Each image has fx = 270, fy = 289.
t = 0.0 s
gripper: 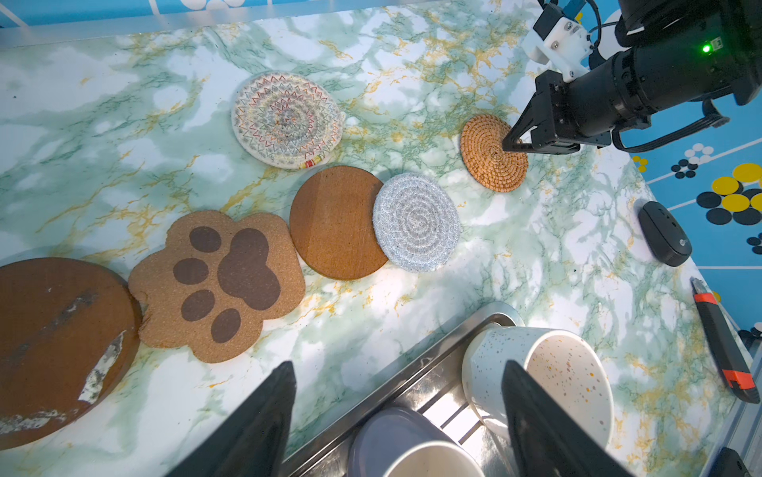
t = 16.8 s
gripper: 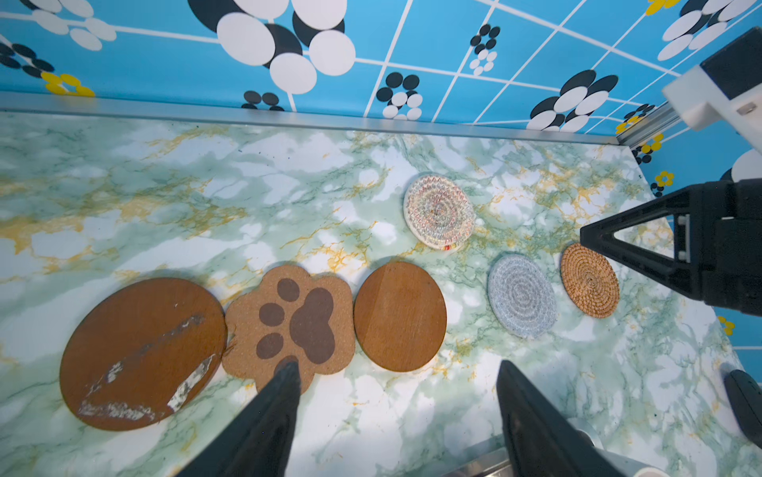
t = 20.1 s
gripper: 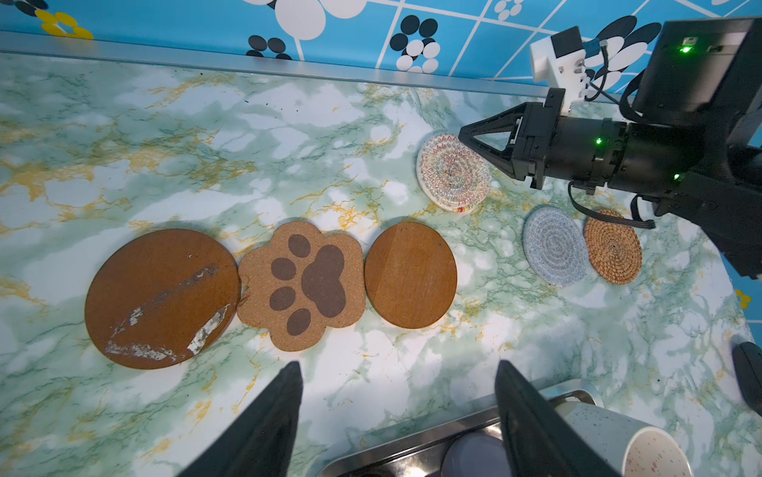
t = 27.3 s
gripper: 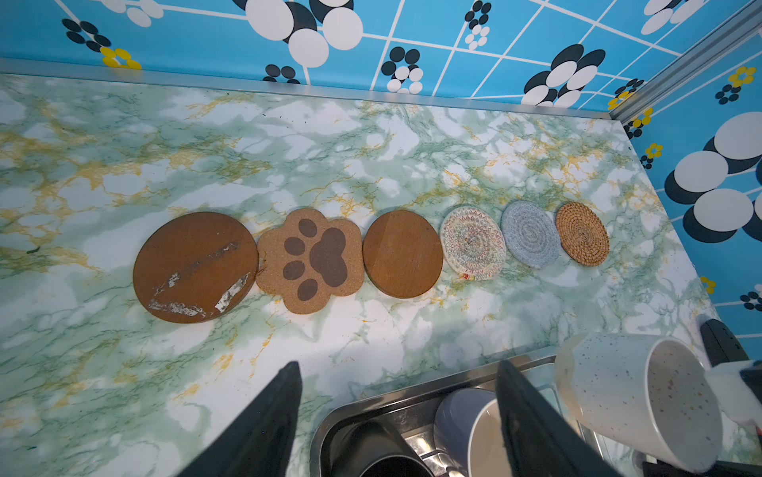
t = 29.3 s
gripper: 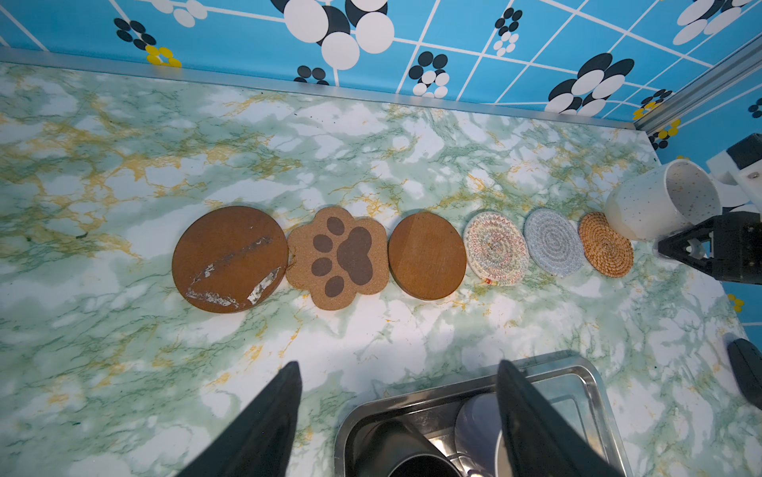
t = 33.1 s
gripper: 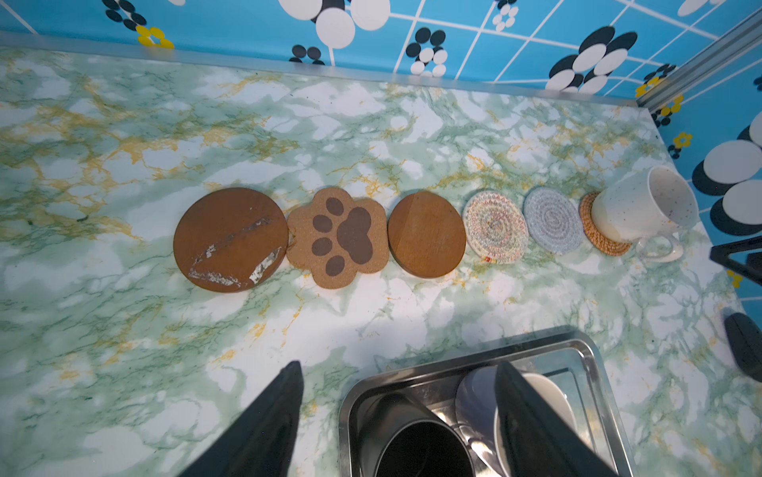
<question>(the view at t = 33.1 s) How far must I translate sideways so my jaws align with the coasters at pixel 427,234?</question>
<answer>Probably 0.045 metres to the right.</answer>
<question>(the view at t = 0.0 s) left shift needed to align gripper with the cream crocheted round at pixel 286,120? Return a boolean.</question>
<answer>True</answer>
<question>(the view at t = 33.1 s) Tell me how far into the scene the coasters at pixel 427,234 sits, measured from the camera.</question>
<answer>0.357 metres or so.</answer>
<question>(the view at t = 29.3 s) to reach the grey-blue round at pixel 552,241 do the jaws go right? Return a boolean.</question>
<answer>True</answer>
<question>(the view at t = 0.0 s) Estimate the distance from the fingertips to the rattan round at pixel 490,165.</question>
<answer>0.311 metres.</answer>
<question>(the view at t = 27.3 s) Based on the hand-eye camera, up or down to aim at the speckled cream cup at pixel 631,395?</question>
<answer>Down.</answer>
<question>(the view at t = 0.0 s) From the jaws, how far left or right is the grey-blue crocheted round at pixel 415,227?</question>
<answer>That's 0.024 metres to the right.</answer>
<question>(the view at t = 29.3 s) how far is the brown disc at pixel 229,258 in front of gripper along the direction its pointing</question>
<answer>Estimated 0.182 metres.</answer>
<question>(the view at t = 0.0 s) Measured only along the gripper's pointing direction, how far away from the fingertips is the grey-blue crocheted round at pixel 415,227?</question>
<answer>0.192 metres more.</answer>
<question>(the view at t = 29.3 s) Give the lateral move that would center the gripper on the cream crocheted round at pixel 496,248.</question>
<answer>0.151 metres to the right, approximately.</answer>
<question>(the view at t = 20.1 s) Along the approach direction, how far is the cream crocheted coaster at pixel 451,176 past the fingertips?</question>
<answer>0.277 metres ahead.</answer>
